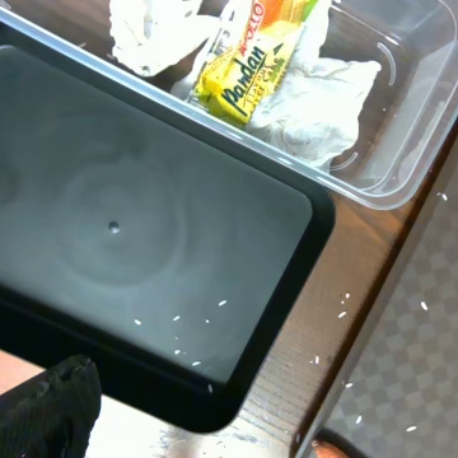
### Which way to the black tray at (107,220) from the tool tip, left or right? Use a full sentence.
Aligning the TCP with the black tray at (107,220) requires a shift to the left.

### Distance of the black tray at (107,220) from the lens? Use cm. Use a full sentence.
Seen from the camera, the black tray at (107,220) lies at a depth of 29.7 centimeters.

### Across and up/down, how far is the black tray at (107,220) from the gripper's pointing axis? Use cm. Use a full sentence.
It's 12.7 centimeters to the left and 5.3 centimeters down in the gripper's frame.

